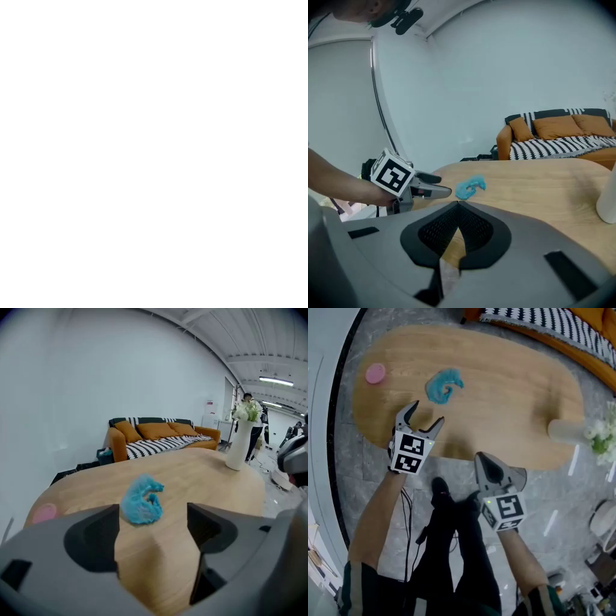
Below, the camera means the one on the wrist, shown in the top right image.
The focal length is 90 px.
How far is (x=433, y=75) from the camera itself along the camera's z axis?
113.9 cm

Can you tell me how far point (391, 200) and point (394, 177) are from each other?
0.072 meters

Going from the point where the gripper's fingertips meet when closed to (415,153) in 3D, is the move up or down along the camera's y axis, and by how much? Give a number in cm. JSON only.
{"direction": "up", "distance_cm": 6.9}

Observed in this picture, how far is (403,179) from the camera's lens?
15.8 cm

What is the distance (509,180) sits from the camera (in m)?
0.325

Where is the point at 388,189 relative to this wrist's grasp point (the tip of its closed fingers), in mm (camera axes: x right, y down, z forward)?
(-133, 11, 37)

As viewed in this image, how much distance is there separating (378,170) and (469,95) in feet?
4.768

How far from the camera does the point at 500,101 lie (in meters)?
1.082

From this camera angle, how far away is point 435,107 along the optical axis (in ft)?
3.919

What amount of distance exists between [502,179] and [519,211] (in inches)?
6.29

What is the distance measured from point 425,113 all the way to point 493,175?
109.9cm

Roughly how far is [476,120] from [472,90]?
461mm

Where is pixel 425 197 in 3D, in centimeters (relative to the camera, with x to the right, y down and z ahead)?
(-9.2, 10.8, 20.3)

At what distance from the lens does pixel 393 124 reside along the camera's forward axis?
777mm

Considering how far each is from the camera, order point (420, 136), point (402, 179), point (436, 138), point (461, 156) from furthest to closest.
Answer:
point (461, 156)
point (436, 138)
point (420, 136)
point (402, 179)

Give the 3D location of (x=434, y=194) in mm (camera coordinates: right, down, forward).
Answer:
(-71, 101, 213)

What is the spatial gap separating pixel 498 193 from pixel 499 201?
0.120 feet

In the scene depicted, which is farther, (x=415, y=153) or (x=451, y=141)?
(x=451, y=141)

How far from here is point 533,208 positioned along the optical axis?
18.9cm

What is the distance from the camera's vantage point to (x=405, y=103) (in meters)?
0.857

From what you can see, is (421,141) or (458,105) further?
(458,105)

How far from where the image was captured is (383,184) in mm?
134

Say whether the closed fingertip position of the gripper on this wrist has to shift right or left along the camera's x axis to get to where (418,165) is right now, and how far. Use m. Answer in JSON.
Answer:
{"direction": "left", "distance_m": 0.500}

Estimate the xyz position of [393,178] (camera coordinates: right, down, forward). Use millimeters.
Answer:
(-131, 46, 147)

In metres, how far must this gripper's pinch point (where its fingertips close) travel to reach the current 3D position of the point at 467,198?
0.225

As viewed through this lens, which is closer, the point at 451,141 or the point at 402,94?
the point at 402,94

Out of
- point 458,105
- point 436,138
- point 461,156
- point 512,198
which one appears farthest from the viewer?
point 461,156
